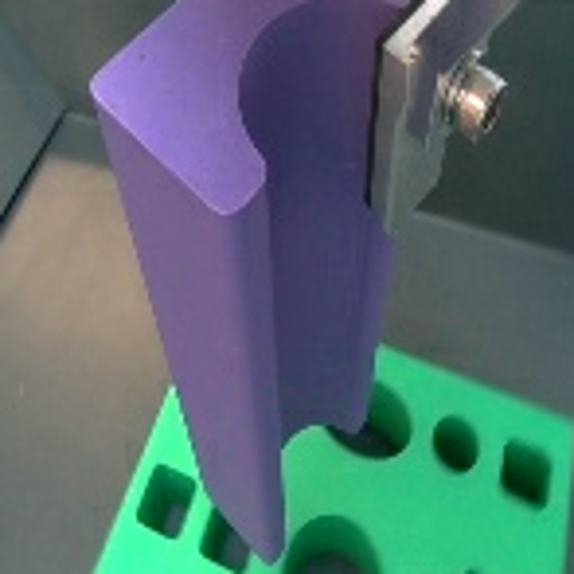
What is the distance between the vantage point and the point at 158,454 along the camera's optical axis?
353 millimetres

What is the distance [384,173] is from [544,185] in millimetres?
357

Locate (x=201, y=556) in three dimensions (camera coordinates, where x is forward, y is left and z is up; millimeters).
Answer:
(328, 45, -107)

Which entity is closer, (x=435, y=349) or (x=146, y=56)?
(x=146, y=56)

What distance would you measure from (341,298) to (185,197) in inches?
3.31

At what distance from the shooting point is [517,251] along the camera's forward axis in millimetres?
463

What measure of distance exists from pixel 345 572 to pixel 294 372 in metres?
0.20

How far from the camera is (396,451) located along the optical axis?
39.5 centimetres

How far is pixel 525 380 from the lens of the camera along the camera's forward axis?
41.7 cm

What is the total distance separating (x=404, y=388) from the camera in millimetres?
364

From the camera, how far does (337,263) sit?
0.17 m

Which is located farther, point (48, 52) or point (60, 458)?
point (48, 52)

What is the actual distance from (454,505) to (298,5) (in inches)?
10.61

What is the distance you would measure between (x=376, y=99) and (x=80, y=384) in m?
0.36

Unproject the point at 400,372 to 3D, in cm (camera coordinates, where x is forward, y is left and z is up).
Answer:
(36.9, -6.9, -3.9)

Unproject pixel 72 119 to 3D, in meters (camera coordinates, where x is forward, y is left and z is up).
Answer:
(0.545, 0.192, 0.113)

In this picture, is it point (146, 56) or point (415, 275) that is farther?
point (415, 275)

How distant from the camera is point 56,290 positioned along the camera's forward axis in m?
0.46

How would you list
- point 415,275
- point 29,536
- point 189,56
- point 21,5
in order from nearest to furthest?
point 189,56 → point 29,536 → point 415,275 → point 21,5

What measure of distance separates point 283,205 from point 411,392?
23.1 cm

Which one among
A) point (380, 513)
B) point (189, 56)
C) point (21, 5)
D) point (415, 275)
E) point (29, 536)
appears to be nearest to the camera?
point (189, 56)

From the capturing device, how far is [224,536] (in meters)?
0.37

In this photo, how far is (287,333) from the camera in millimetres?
188
